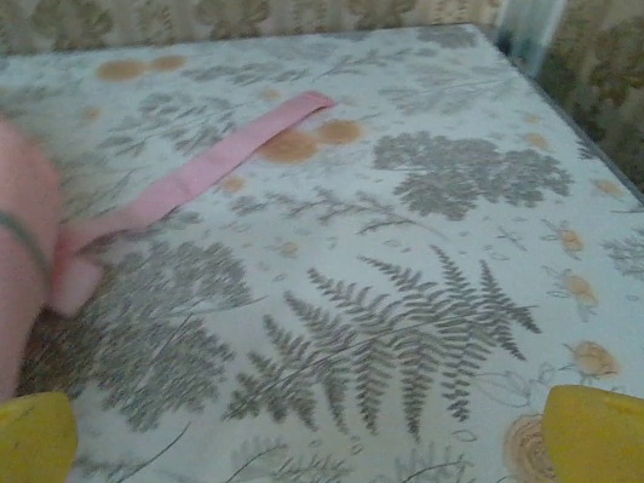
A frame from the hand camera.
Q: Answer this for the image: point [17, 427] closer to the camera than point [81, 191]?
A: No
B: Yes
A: B
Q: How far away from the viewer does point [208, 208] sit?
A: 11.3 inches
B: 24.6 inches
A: A
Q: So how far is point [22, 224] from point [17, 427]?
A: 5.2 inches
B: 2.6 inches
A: A
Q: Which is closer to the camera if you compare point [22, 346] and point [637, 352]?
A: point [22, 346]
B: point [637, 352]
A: A
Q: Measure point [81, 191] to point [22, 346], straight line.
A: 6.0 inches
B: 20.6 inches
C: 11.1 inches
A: A
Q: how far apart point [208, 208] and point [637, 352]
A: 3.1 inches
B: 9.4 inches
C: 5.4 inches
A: B
